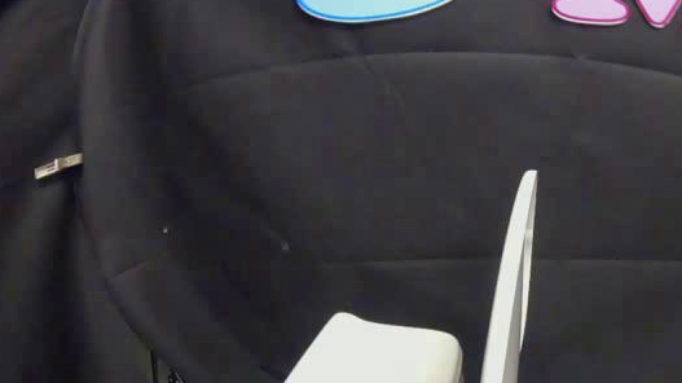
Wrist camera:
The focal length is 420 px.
1. Check if the surface at (368, 214) is closer to camera than the surface at (633, 190). (yes/no)
No.
2. Which has the larger distance to the camera, the surface at (286, 30) or the surface at (203, 176)? Tell me briefly.
The surface at (203, 176) is further away.
3. How much is the distance from the surface at (294, 189) to the surface at (619, 5), in inches? Tell me briefly.
My estimate is 26.1 inches.
4. Determine the distance from the surface at (286, 30) to the surface at (368, 214). Give it in inches. Tell me briefly.
approx 16.7 inches
5. Does the surface at (363, 194) fall at a range of less than 17 inches from the camera? (yes/no)
No.
6. Guess how far the surface at (619, 5) is from the lens. Give it in inches. Tell me briefly.
That's 20.0 inches.
7. Can you estimate how far the surface at (203, 176) is from the surface at (363, 194), in inches? Tell me briefly.
They're about 14.2 inches apart.
8. From the viewpoint of this shot, is the surface at (294, 189) under 70 inches away? (yes/no)
Yes.
